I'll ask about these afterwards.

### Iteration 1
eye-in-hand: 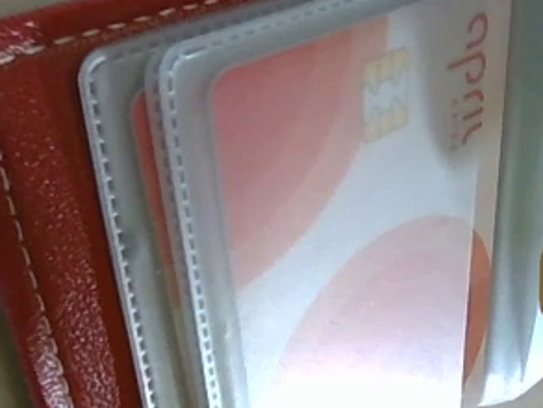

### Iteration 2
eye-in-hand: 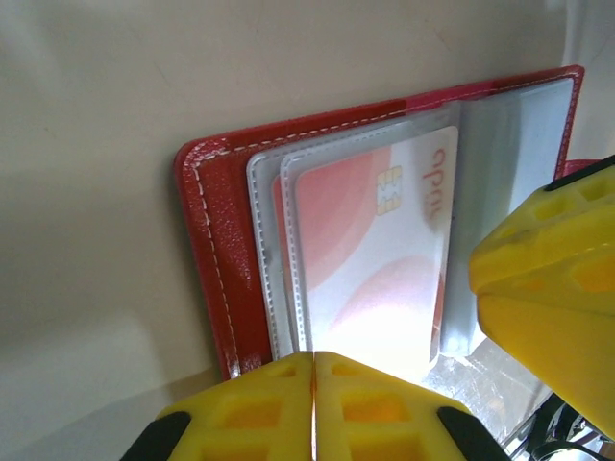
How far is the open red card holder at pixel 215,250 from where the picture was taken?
3 in
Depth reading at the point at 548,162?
6 in
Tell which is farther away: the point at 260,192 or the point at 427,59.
the point at 427,59
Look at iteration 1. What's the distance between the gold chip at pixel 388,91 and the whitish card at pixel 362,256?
1 in
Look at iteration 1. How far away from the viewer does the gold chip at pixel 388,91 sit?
4 in
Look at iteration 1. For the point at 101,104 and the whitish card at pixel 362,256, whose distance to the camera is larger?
the whitish card at pixel 362,256
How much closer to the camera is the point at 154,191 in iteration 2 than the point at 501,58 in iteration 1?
2 in
